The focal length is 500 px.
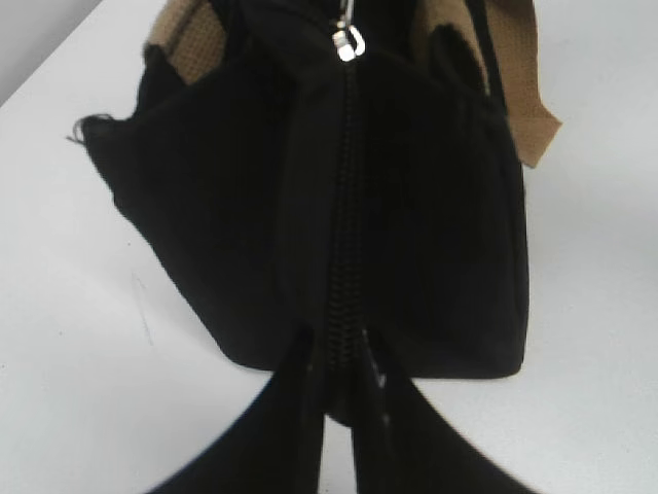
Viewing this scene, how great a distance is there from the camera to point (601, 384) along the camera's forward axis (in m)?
0.214

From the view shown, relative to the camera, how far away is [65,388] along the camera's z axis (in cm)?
25.0

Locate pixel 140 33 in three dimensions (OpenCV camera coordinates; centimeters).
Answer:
(-13.4, -13.9, 35.6)

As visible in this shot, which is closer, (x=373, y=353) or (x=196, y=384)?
(x=373, y=353)

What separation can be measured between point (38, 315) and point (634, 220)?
306 millimetres

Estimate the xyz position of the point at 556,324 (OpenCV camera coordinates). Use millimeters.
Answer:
(100, 41, 227)

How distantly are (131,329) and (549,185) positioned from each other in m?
0.225

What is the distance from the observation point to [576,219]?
249mm

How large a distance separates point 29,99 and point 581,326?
362mm

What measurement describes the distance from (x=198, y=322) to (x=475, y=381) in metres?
0.137

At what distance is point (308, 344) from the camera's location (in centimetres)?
10.7

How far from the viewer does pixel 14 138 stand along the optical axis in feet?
1.080

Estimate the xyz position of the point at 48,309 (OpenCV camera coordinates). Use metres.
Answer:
(-0.150, 0.041, 0.270)

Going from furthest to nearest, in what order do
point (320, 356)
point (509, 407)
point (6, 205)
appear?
point (6, 205) → point (509, 407) → point (320, 356)

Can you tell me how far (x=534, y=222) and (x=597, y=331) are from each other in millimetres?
58

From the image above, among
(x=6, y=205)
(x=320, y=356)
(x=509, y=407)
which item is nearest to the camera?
(x=320, y=356)

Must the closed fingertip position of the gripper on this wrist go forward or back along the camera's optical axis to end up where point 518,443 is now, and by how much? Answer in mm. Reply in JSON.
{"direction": "forward", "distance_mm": 89}

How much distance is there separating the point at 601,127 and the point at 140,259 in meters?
0.258

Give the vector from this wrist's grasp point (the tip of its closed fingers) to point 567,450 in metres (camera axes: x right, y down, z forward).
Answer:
(0.093, 0.055, 0.086)

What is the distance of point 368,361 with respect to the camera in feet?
0.323

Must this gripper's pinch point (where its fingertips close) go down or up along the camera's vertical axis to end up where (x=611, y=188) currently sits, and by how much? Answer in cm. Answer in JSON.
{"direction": "up", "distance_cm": 5.4}

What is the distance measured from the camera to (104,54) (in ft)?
1.157

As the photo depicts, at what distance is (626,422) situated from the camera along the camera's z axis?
206 mm

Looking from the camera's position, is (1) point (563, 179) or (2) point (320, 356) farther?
(1) point (563, 179)

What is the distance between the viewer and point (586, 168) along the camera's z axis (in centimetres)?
26.0

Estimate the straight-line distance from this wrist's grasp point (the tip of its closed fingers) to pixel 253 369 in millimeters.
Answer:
130

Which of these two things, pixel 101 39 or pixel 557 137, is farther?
pixel 101 39
